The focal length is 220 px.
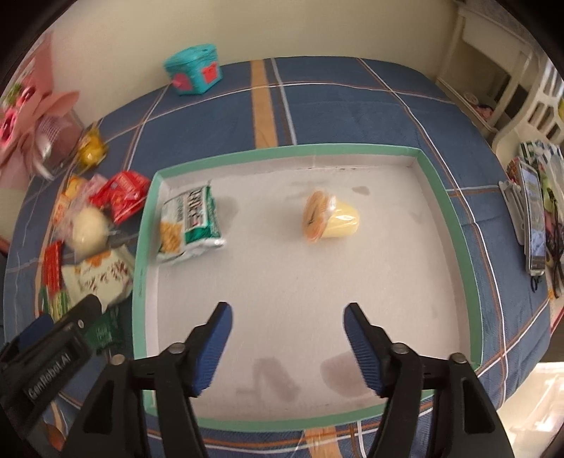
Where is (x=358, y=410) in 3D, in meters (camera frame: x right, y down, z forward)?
(0.054, 0.120, 0.120)

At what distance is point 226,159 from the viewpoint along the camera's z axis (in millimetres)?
193

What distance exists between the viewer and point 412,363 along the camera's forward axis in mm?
61

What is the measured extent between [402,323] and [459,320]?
0.227 ft

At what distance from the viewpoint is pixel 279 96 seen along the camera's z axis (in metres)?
0.263

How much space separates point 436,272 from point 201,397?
241 millimetres

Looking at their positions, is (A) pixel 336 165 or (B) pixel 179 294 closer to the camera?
(B) pixel 179 294

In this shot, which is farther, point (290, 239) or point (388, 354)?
point (290, 239)

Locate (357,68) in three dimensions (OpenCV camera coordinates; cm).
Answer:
(14.6, -36.4, 30.9)

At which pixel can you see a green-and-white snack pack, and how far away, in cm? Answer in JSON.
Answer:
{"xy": [188, 219], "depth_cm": 16.6}

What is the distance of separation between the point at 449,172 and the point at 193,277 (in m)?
0.327

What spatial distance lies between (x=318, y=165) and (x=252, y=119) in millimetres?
120

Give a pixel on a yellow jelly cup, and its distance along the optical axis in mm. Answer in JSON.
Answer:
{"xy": [331, 218], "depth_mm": 156}

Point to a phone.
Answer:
(534, 214)

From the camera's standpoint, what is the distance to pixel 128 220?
0.205 meters

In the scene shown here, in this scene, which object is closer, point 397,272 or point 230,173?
point 397,272

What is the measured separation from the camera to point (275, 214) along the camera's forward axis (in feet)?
0.643

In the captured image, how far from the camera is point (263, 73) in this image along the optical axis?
30.3 centimetres

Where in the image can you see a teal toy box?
(194, 69)

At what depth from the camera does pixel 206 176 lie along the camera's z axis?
20.6 centimetres

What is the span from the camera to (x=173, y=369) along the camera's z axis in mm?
60
